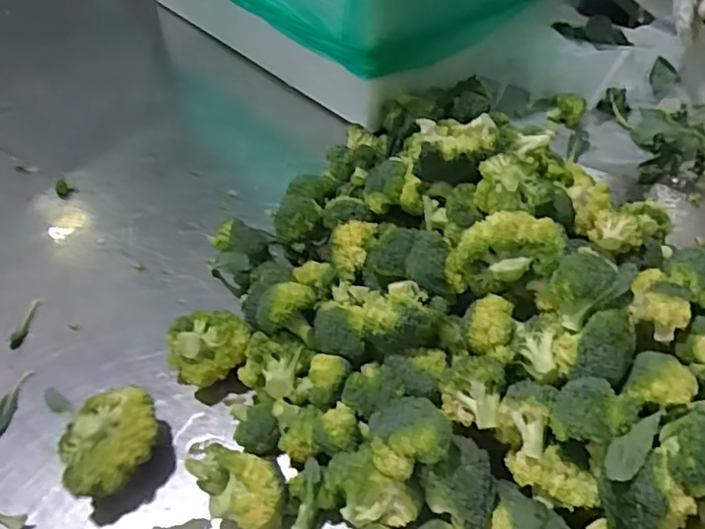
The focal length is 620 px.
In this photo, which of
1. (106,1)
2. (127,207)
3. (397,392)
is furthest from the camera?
(106,1)

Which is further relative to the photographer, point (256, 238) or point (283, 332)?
point (256, 238)

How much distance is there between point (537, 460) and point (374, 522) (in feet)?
0.422

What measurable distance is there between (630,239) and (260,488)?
1.307ft

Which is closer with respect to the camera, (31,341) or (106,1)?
(31,341)

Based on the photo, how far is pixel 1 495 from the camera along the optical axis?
0.509 meters

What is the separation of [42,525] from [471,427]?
34.6 centimetres

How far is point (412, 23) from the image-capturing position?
745mm

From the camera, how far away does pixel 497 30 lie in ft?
2.784

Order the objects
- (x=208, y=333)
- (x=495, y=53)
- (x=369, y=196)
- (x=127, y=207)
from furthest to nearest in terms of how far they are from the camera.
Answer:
(x=495, y=53) > (x=127, y=207) > (x=369, y=196) > (x=208, y=333)

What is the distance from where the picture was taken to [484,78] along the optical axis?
87.5 centimetres

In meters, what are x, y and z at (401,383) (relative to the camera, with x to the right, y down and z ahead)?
(0.039, 0.094, 0.489)

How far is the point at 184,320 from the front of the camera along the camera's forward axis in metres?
0.564

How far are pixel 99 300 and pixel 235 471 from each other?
0.887ft

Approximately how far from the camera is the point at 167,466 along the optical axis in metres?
0.517

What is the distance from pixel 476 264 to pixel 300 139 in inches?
18.13

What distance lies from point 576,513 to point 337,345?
21.7 cm

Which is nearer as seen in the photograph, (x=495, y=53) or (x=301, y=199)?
(x=301, y=199)

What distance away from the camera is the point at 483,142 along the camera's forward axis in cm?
63.8

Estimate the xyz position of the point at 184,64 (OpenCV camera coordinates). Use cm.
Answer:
(-28.0, -33.4, 103.8)

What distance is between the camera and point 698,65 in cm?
81.3

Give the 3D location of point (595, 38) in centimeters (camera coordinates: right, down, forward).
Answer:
(34.4, -31.9, 88.0)

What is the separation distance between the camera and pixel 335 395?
0.495 metres
